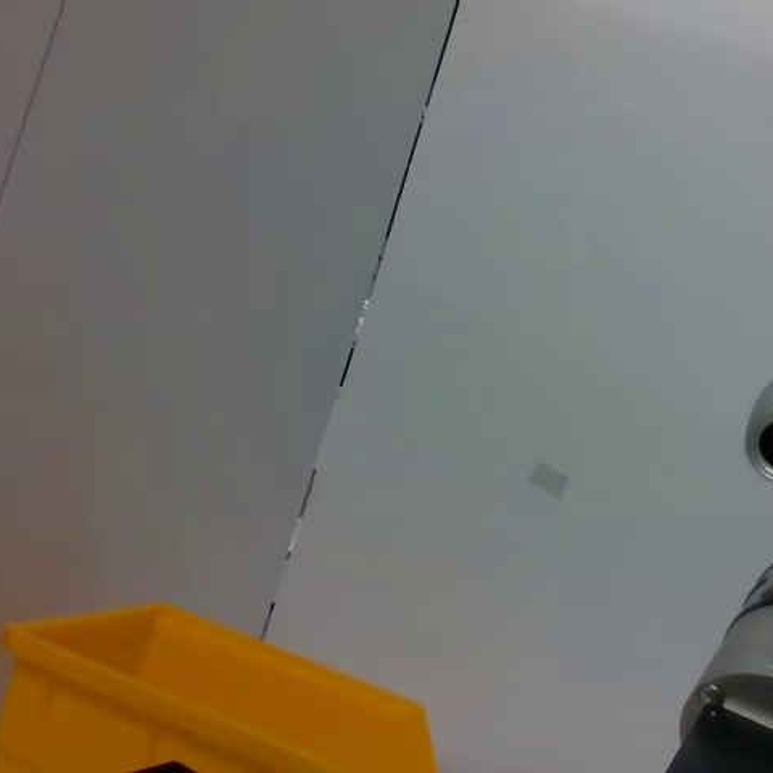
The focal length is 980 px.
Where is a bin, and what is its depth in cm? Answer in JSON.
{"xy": [121, 691], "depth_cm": 46.4}
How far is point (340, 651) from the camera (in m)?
0.831
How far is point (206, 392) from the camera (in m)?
0.676
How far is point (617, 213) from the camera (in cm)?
82.3
